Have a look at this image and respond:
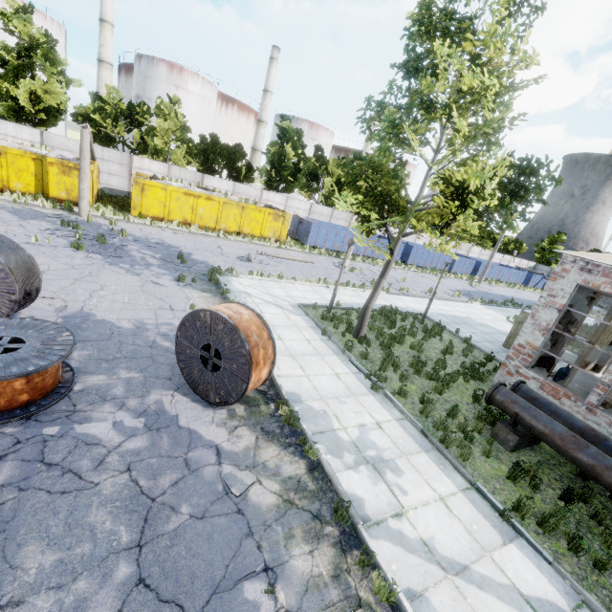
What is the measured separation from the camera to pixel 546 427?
7.12 metres

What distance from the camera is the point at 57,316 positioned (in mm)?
8047

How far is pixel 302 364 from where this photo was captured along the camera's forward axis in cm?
906

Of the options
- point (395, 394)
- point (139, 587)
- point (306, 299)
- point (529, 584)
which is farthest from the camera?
point (306, 299)

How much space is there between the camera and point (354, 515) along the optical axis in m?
4.96

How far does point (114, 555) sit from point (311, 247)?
25.5 m

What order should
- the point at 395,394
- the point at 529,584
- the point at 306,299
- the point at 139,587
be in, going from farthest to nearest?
the point at 306,299, the point at 395,394, the point at 529,584, the point at 139,587

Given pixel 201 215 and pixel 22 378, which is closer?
pixel 22 378

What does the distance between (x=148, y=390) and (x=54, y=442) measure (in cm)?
177

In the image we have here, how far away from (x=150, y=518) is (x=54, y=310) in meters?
6.79

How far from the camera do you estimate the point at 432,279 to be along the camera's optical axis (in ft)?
99.2

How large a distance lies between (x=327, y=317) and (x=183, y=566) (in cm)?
960

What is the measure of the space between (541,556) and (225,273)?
13.6 m

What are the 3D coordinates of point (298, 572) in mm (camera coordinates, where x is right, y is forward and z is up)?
(-97, 4121, -3587)

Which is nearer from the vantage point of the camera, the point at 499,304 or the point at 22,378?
the point at 22,378

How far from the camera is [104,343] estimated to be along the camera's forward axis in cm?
753

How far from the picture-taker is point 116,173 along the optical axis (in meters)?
25.5

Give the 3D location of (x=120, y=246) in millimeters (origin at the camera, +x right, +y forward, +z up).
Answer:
(-8825, 14594, 2850)

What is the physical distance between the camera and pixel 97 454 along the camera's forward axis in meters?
4.89

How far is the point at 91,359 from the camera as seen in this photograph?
22.6 ft

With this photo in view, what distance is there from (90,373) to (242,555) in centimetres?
481

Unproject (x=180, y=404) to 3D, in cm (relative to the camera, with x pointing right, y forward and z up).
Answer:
(-261, 636, -204)
